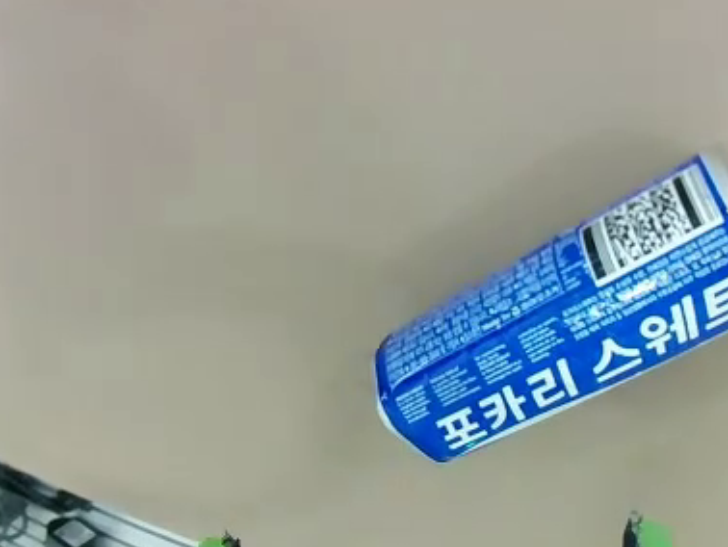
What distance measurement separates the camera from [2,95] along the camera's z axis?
1.078 ft

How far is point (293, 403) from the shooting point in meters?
0.314

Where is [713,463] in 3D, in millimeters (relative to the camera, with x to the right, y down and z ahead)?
(137, 73, 246)

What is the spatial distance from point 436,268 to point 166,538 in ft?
1.483

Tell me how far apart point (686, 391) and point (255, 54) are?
0.212 meters

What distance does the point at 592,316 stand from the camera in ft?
0.643

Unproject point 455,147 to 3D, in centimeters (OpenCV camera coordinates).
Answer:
(3.3, -4.6, 25.2)

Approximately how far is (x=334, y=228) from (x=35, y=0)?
0.631 ft

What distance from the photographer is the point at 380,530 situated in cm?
31.8

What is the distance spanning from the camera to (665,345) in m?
0.192

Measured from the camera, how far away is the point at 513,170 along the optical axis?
246 mm

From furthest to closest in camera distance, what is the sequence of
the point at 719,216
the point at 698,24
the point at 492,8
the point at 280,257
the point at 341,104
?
1. the point at 280,257
2. the point at 341,104
3. the point at 492,8
4. the point at 698,24
5. the point at 719,216

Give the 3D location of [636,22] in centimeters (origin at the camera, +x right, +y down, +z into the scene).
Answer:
(9.0, -8.6, 21.4)

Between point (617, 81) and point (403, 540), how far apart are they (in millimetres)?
223

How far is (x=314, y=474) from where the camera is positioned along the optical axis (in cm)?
32.2

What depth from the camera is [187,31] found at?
0.916ft

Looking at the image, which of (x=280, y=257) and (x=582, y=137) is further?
(x=280, y=257)

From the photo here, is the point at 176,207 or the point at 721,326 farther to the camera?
the point at 176,207

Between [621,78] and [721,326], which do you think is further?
[621,78]

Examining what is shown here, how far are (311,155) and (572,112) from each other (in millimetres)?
102

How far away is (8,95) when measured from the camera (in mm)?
327

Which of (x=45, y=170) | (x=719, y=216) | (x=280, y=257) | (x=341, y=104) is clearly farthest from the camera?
(x=45, y=170)

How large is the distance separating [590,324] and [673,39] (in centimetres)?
10.2
